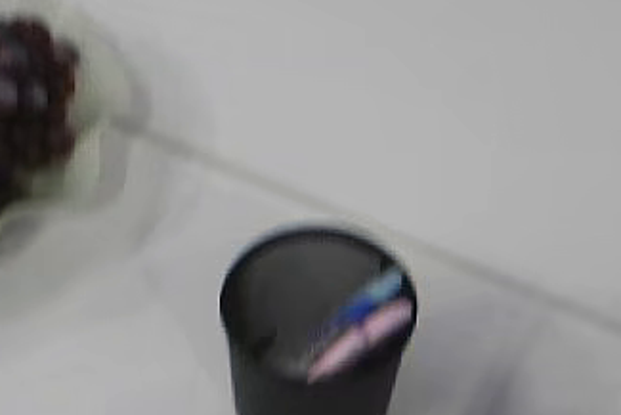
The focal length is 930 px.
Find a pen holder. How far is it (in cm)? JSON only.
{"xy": [281, 289], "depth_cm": 44.3}
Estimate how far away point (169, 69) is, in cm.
59.5
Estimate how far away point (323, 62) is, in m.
0.592
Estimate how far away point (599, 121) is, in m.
0.558
